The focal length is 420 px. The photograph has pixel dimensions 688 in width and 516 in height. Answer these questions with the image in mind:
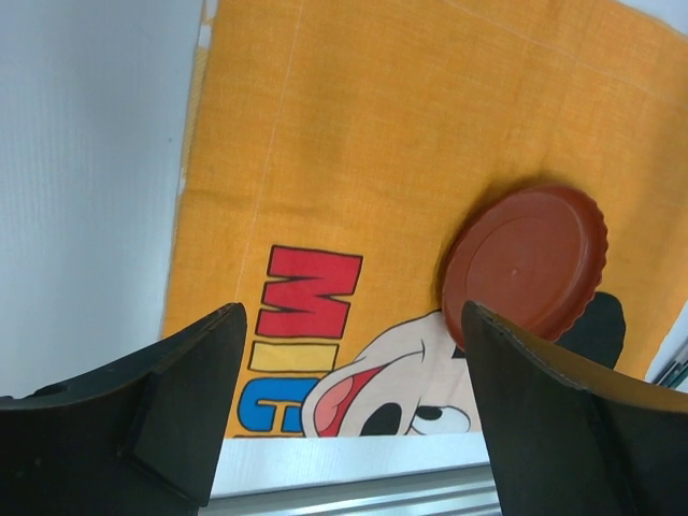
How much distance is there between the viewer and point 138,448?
0.077 metres

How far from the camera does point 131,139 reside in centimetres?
25.2

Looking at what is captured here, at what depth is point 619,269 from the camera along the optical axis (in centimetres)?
43.5

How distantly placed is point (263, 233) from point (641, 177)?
0.359m

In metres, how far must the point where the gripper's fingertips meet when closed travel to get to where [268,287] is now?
0.174

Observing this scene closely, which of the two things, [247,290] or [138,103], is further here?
[247,290]

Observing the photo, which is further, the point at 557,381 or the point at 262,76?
the point at 262,76

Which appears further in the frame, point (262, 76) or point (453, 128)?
point (453, 128)

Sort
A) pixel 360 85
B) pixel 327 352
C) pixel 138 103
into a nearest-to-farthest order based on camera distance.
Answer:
pixel 138 103, pixel 360 85, pixel 327 352

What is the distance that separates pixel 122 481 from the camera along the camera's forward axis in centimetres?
7.2

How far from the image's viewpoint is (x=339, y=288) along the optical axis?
33.3 centimetres

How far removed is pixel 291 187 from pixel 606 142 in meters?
0.284

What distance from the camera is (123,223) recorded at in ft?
0.877

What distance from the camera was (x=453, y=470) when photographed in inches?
18.63

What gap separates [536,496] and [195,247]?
25.2cm

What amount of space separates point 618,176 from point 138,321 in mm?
427

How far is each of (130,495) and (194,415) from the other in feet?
0.089

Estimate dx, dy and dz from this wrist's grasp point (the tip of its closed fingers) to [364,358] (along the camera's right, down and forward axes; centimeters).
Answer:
(1.3, 6.8, 21.8)

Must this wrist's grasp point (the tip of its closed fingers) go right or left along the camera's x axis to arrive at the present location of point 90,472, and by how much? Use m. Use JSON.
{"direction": "left", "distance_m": 0.041}

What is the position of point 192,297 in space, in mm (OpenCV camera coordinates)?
(-111, 27, 297)

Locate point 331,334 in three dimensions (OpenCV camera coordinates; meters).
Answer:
(-0.015, 0.063, 0.348)

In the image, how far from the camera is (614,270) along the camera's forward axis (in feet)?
1.418

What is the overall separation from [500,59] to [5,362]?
404 mm

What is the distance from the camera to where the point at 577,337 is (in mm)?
452

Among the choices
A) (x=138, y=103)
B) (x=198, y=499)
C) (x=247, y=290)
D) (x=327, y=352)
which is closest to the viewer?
(x=198, y=499)

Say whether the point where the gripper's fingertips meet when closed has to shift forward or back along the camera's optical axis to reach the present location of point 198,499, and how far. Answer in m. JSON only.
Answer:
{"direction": "back", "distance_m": 0.044}

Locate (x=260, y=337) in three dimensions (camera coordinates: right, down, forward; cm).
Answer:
(-6.9, 6.1, 32.6)
